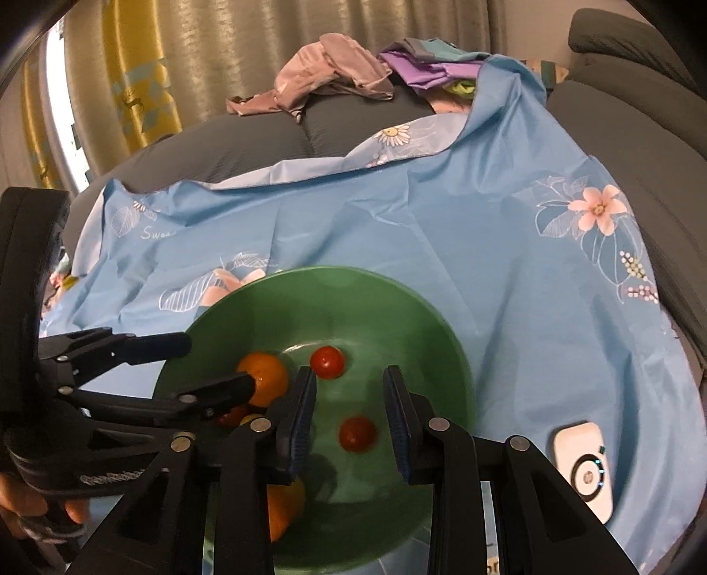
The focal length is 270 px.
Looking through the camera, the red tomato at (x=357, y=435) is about 169 mm away.
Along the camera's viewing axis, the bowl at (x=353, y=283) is 203 mm out.
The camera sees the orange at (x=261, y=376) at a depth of 194 mm.
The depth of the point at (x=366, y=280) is 198 mm.
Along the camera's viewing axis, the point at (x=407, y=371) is 201 mm out.
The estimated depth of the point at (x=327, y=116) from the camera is 461 mm.
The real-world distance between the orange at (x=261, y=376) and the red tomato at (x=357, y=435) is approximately 83 mm.
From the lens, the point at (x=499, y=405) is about 189 mm away.
